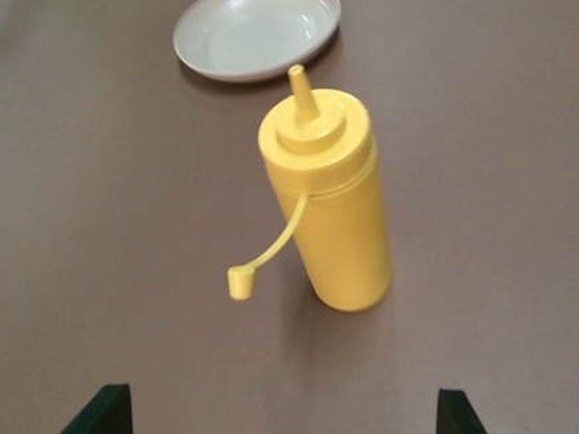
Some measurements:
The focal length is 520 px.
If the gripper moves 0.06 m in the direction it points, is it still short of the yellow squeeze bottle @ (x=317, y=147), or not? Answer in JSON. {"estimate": true}
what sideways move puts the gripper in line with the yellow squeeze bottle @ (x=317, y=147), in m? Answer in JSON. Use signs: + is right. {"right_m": 0.009}
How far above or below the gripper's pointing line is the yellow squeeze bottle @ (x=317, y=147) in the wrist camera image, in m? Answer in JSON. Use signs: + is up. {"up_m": 0.080}
